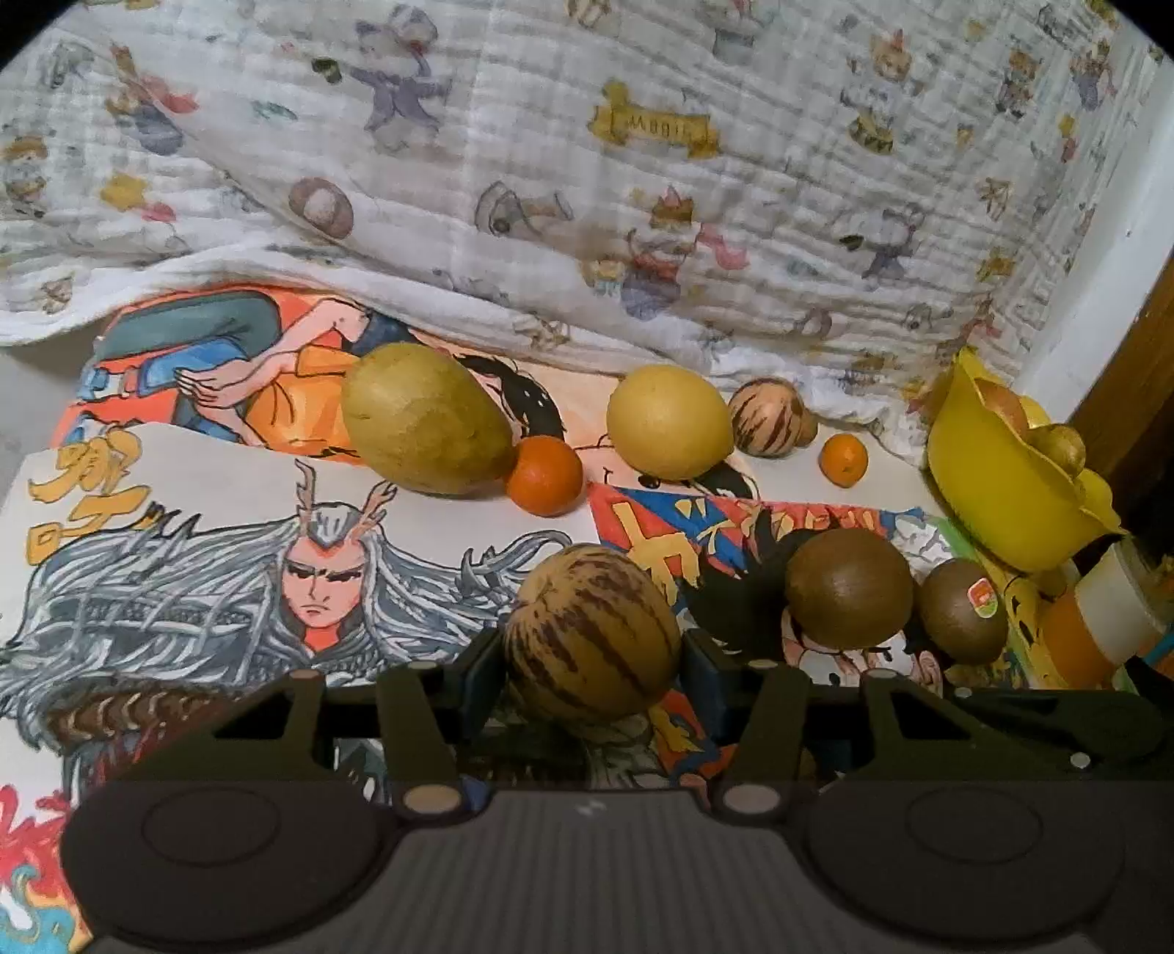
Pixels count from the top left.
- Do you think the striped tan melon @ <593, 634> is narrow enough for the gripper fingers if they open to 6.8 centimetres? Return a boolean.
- True
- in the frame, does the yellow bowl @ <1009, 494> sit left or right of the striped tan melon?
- Right
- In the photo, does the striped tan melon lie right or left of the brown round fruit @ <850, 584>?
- Left
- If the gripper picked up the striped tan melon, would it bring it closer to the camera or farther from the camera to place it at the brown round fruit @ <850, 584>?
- Farther
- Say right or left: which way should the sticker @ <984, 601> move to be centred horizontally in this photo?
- Left
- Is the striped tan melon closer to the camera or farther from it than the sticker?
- Closer
